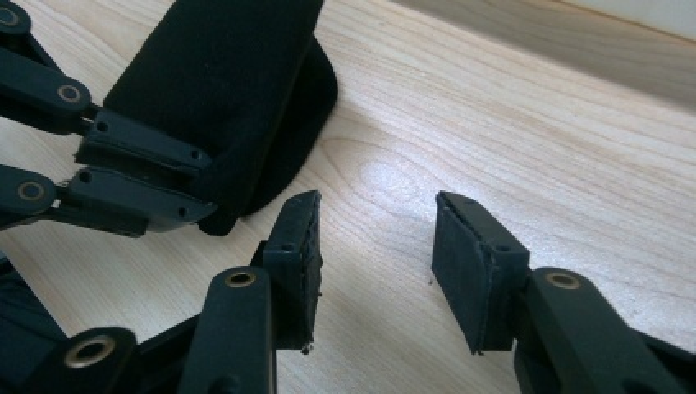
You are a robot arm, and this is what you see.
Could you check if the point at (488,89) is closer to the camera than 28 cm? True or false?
True
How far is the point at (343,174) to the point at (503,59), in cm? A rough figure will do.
8 cm
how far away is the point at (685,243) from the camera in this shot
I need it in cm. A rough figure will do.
11 cm
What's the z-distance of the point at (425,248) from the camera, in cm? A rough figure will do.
12 cm
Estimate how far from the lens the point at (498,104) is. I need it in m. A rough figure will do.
0.13 m
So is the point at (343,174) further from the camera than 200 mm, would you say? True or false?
False
